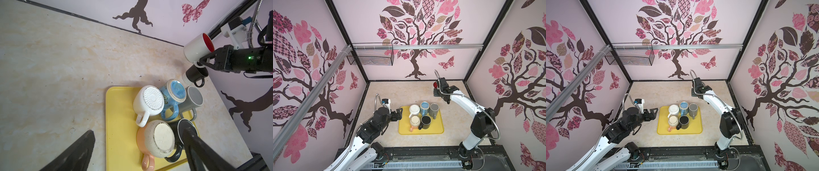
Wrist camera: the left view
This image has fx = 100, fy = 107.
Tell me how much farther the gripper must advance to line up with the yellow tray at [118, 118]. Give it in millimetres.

Roughly 175 mm ahead of the tips.

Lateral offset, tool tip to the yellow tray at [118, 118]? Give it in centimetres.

It comes to 6.4 cm left.

